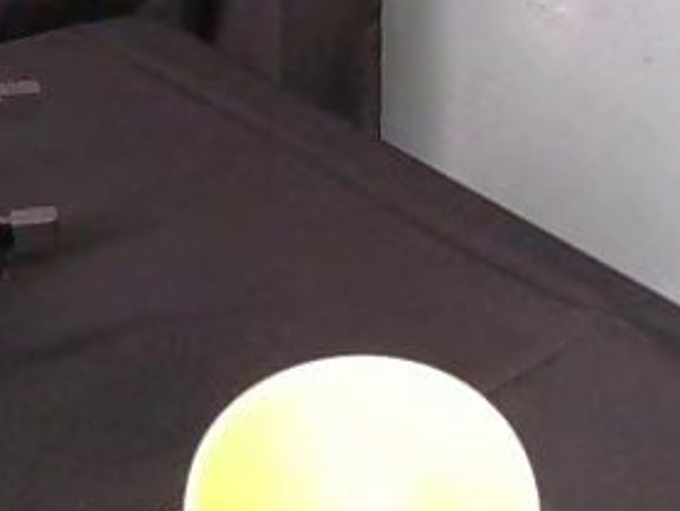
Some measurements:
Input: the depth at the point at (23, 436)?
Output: Around 425 mm.
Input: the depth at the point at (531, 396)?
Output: Around 437 mm.
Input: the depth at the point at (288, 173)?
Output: Around 622 mm.
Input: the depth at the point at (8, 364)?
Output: Around 466 mm.
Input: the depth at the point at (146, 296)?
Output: Around 512 mm.
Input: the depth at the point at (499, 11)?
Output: Around 907 mm.
